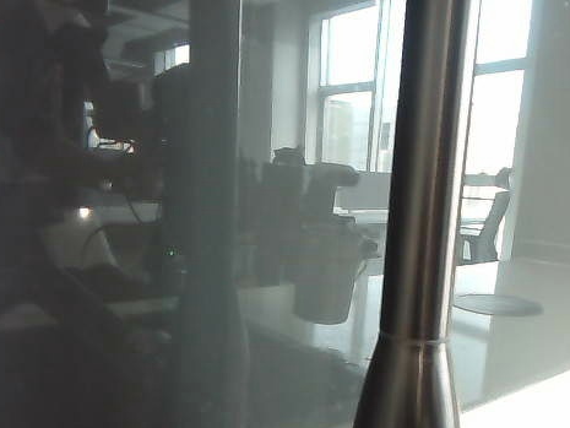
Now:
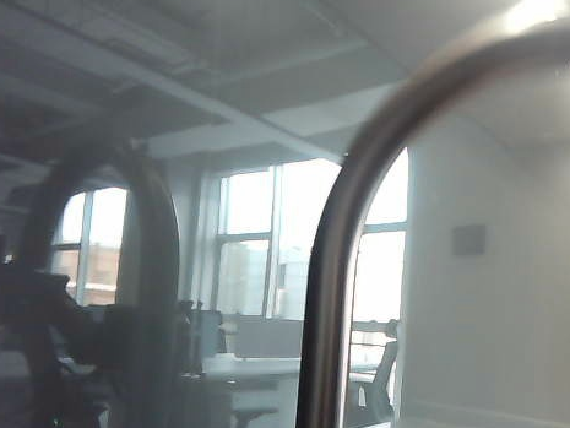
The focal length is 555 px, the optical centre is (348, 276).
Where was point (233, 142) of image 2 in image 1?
out of view
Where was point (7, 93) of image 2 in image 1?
out of view
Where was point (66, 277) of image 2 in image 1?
out of view
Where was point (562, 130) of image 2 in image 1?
out of view
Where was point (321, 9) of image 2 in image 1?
out of view
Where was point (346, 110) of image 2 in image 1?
out of view
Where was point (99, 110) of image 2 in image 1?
out of view
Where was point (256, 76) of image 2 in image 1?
out of view
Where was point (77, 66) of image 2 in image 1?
out of view
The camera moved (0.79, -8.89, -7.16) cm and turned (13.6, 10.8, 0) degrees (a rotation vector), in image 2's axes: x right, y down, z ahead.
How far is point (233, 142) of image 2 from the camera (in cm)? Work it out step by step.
In image 1: out of view, so can't triangulate
Depth ≈ 32.2 cm
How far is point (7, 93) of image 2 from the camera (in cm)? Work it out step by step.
In image 1: out of view, so can't triangulate
Depth ≈ 22.4 cm
